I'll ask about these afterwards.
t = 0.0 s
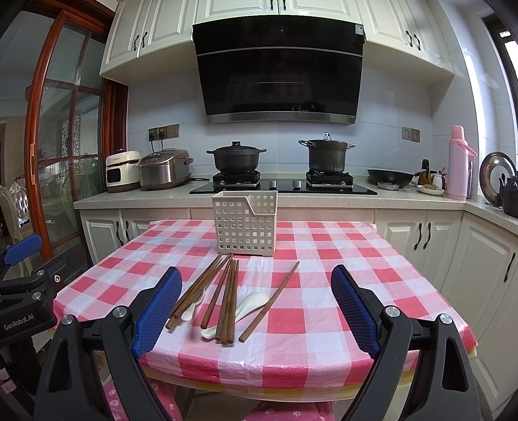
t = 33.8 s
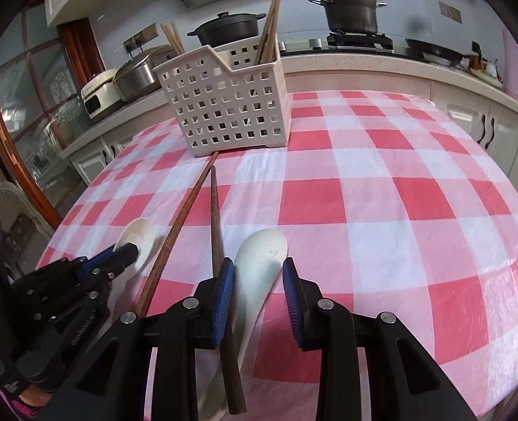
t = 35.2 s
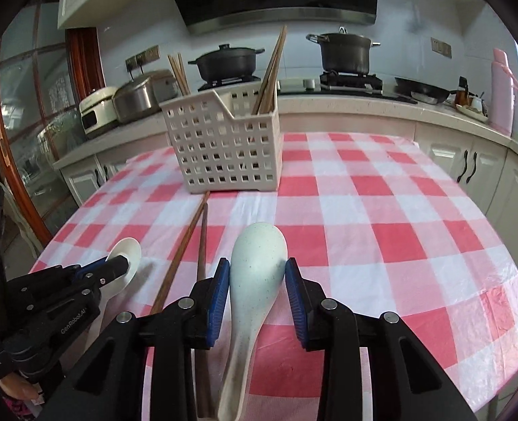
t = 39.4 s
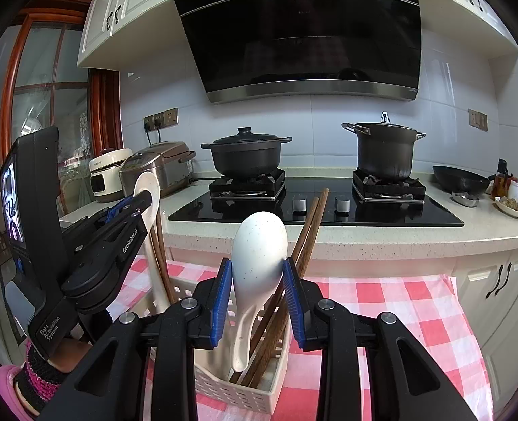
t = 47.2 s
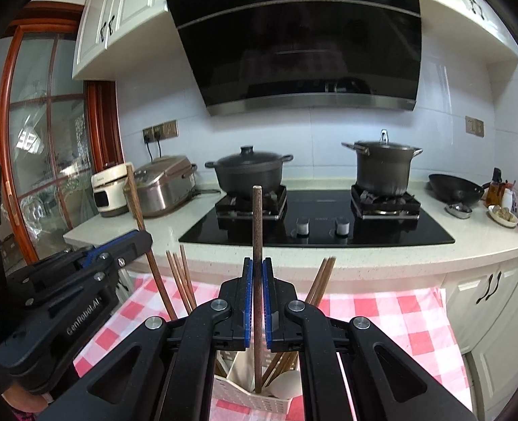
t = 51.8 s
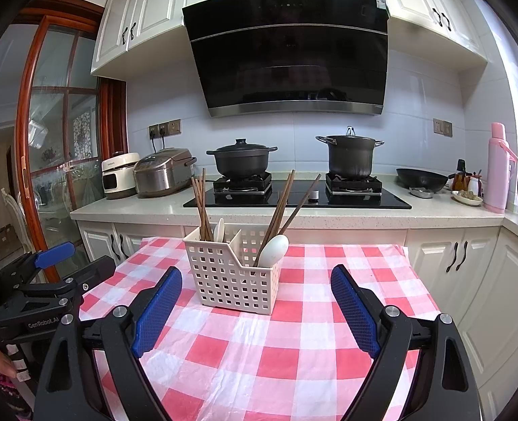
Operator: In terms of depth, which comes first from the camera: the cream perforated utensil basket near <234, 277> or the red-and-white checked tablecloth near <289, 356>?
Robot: the red-and-white checked tablecloth
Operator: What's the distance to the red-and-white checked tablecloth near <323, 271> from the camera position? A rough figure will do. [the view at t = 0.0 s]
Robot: 42 centimetres
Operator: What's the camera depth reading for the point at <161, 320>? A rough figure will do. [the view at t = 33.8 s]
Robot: 6 centimetres
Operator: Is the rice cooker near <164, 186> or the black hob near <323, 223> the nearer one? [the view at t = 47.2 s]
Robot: the black hob
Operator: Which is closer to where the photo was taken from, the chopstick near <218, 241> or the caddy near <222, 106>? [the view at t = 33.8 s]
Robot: the chopstick
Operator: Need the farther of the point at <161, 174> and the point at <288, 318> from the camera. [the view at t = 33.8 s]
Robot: the point at <161, 174>
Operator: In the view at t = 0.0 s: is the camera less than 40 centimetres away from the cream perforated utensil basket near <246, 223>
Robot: no
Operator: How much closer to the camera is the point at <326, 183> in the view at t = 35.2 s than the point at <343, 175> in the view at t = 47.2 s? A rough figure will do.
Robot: 61 centimetres
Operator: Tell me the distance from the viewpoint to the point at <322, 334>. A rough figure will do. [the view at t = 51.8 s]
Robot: 28 centimetres
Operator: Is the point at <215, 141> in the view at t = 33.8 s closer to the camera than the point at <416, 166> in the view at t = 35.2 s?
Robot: yes
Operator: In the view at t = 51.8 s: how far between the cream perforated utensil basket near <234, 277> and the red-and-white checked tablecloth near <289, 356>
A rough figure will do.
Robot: 15 centimetres
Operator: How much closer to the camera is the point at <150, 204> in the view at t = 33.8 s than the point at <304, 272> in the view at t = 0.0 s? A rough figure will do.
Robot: 18 centimetres
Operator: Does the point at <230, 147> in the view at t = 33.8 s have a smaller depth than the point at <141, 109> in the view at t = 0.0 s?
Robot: yes
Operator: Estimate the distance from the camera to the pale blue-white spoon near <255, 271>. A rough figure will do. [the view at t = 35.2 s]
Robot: 12 centimetres
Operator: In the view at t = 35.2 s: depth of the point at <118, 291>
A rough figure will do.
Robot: 15 centimetres
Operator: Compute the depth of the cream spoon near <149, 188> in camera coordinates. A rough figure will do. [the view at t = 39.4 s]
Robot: 21 centimetres
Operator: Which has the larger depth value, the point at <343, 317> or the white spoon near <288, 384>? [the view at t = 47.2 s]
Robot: the point at <343, 317>
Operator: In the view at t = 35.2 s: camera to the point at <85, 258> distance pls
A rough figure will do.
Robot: 22 centimetres
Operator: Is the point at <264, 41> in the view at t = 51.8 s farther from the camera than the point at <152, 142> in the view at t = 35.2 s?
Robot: yes
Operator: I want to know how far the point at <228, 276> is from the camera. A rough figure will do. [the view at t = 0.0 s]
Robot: 40 centimetres
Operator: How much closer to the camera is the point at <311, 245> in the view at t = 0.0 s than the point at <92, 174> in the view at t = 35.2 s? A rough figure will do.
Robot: 12 centimetres
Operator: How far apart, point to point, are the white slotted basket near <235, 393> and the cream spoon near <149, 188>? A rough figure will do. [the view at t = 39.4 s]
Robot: 23 centimetres
